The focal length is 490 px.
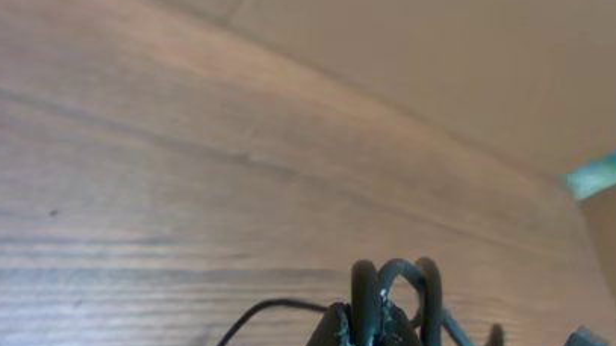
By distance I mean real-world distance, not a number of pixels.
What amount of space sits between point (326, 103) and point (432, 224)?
19.8cm

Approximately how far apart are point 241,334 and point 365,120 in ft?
1.037

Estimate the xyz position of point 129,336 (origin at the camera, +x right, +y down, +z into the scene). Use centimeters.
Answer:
(-11.9, 11.1, 35.6)

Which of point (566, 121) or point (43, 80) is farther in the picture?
point (566, 121)

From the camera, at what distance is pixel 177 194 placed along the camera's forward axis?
426 millimetres

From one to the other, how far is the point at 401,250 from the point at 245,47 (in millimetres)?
284

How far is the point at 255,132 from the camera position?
503mm

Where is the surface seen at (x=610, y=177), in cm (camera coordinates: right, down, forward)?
(56.1, 0.9, 84.6)

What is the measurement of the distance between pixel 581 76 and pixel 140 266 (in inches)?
22.86

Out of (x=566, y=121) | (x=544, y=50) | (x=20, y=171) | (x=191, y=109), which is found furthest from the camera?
(x=566, y=121)

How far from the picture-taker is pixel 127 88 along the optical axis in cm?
44.4

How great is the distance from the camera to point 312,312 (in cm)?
44.7

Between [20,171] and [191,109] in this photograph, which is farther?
[191,109]

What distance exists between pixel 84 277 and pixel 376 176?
0.328 metres

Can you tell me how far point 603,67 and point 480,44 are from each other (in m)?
0.184

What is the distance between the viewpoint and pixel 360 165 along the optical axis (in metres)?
0.572

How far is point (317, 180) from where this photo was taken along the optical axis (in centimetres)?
52.2

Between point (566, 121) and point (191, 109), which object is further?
point (566, 121)

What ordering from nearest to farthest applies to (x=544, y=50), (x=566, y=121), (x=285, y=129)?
1. (x=285, y=129)
2. (x=544, y=50)
3. (x=566, y=121)

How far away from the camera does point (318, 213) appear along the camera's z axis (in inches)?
19.78

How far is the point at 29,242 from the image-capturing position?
1.148ft

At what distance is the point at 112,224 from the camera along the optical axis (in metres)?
0.384

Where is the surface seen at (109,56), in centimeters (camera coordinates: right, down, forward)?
(-16.9, -10.2, 44.8)
